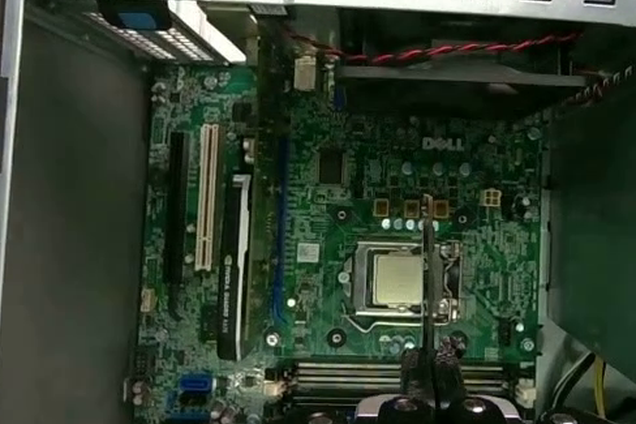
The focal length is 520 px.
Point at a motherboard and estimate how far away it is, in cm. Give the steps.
Position in the image: (289, 201)
Endpoints: (143, 263), (536, 270)
Size in pixels = √((536 - 143)² + (270 - 263)²) = 393 px
Actual size ≈ 24.2 cm
Distance from the camera = focal length · actual size / size in pixels = 520 · 24.2 / 393 = 32.0 cm
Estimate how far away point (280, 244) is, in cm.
30.8
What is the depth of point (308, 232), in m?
0.319
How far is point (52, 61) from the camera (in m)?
0.216
